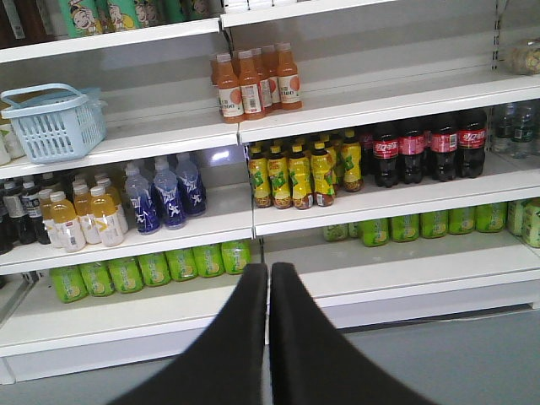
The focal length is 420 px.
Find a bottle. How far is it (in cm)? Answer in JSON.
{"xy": [288, 69], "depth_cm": 127.4}
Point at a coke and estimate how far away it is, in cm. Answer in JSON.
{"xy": [471, 134], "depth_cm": 127.9}
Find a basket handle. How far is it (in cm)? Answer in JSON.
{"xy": [53, 86], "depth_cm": 104.6}
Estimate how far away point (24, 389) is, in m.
1.339
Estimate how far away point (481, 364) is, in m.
1.187
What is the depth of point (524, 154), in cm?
144.2
